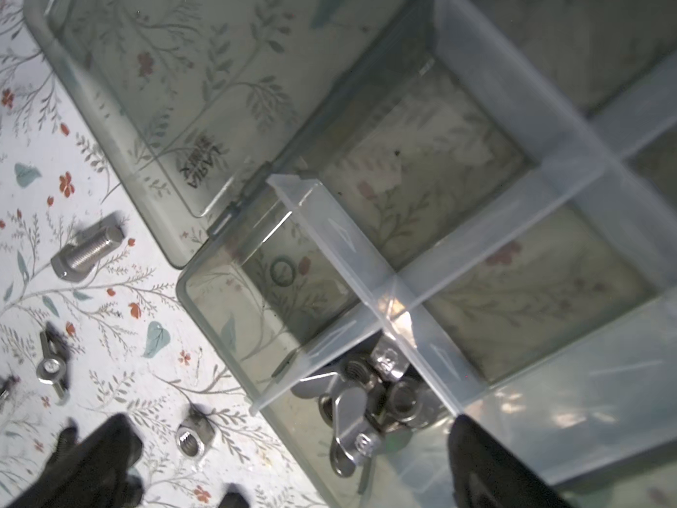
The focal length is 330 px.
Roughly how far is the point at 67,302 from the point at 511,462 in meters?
0.298

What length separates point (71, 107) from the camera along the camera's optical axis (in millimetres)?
199

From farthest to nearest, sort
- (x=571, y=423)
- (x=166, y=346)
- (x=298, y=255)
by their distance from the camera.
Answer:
(x=166, y=346) → (x=298, y=255) → (x=571, y=423)

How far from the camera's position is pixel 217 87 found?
172 mm

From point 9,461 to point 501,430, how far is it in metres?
0.461

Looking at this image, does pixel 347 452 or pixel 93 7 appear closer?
pixel 347 452

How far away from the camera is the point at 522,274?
0.156m

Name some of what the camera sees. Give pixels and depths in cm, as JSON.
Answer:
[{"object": "silver nut", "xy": [195, 439], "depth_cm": 21.7}]

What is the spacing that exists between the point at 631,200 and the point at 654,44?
74 millimetres

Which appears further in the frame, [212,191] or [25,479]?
[25,479]

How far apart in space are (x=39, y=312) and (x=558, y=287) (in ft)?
1.179

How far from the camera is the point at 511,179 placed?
15.0 cm

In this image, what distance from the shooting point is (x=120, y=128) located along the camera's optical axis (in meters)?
0.193

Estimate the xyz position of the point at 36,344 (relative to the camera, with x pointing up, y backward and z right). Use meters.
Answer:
(-0.076, -0.256, -0.267)

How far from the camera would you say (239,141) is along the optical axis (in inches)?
6.89

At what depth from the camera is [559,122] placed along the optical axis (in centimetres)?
9.8

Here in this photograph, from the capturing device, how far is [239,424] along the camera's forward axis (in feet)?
0.703

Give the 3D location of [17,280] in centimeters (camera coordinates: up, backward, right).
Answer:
(-2.2, -24.6, -27.7)
